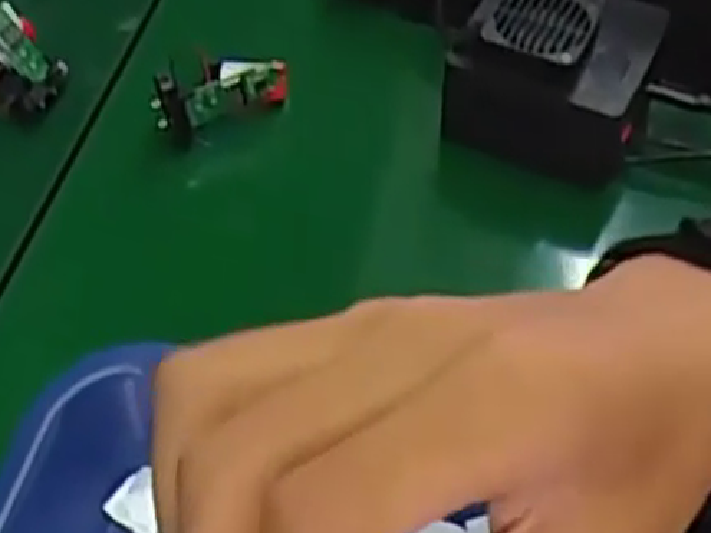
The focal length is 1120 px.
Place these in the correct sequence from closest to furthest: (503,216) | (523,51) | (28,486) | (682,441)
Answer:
(682,441) < (28,486) < (523,51) < (503,216)

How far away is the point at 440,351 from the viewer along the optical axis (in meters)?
0.196

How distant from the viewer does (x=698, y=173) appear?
0.470 m

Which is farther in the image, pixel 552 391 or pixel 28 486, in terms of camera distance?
pixel 28 486

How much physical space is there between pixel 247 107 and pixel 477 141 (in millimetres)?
100

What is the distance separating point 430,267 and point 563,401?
0.340 metres

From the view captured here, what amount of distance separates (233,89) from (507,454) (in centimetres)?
31.5

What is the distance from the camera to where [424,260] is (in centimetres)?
53.5

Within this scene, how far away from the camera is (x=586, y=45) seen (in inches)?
17.46

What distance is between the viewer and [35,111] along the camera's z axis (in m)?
0.497

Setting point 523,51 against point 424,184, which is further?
point 424,184

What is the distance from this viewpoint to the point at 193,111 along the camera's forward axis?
0.473 metres

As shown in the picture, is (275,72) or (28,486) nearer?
(28,486)

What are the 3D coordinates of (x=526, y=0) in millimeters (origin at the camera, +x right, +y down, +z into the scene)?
(70, -109, 457)

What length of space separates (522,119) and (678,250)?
7.57 inches

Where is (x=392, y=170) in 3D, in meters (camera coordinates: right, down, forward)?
(0.017, -0.044, 0.516)

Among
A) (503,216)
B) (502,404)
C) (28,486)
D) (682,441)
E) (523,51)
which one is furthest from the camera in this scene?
(503,216)

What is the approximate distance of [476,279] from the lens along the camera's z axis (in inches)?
20.78

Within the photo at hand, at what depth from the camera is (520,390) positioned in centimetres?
19.1

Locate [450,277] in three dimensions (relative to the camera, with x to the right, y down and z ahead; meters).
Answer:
(0.045, 0.005, 0.534)

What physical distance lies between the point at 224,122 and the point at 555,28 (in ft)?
0.490

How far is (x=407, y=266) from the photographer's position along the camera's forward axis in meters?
0.542
